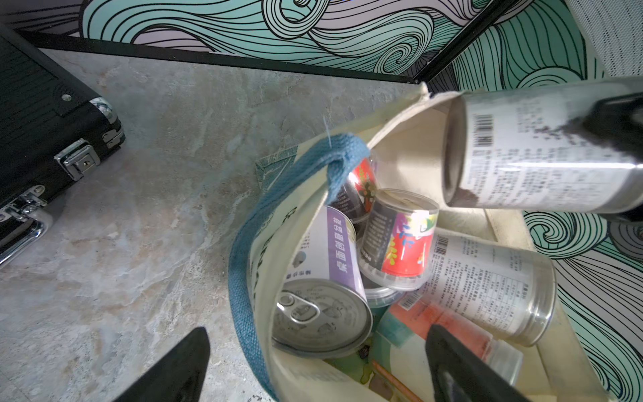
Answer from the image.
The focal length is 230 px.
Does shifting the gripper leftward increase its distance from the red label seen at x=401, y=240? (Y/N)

Y

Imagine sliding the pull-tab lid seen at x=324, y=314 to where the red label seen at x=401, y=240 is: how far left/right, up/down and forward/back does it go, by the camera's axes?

63 mm to the right / 39 mm up / 36 mm forward

